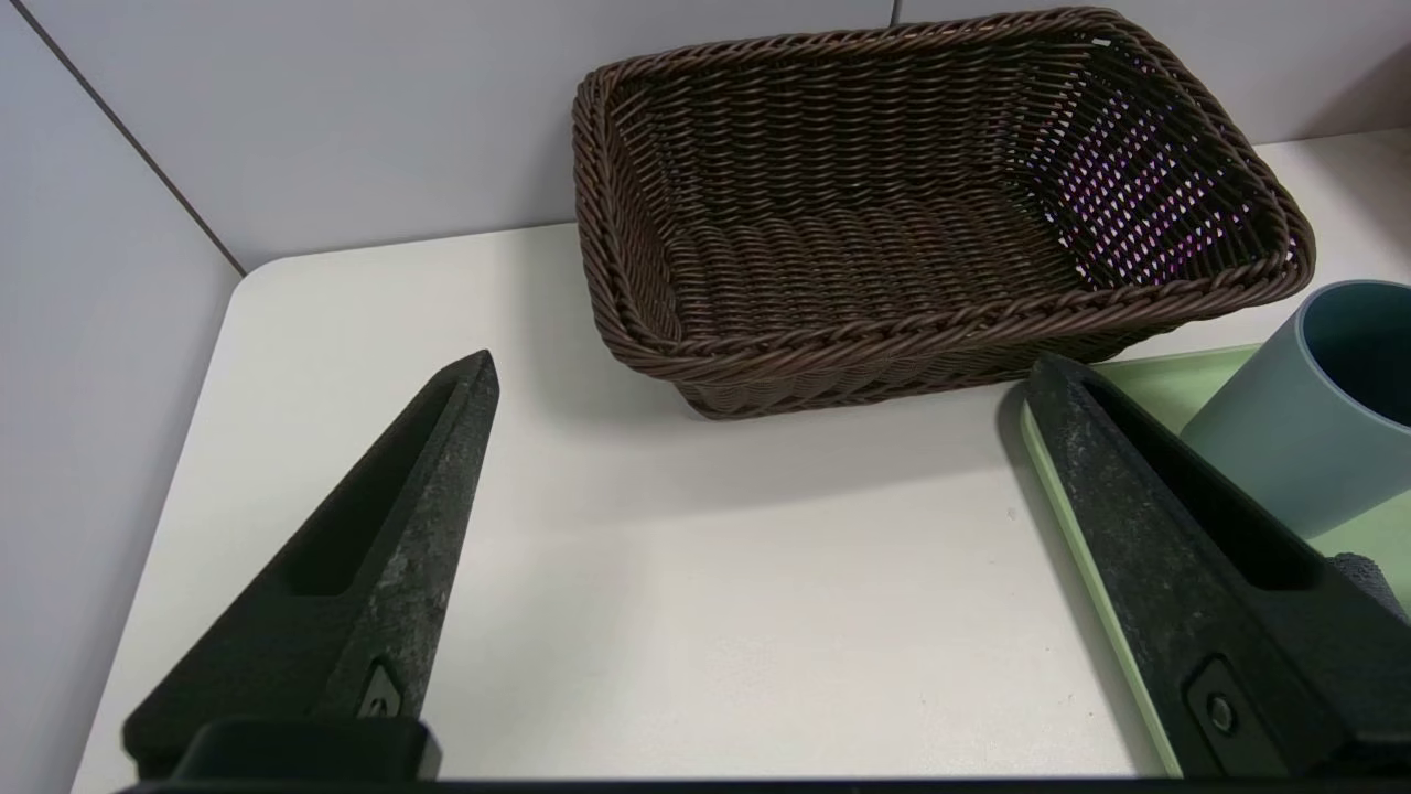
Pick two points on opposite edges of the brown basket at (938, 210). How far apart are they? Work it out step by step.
True size ~ 29.8 cm
Edges: (581, 249), (1267, 164)
Apparent size = sqrt((1267 - 581)**2 + (249 - 164)**2) = 691 px
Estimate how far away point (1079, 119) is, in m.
0.392
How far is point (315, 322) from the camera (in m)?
0.413
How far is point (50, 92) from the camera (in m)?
0.324
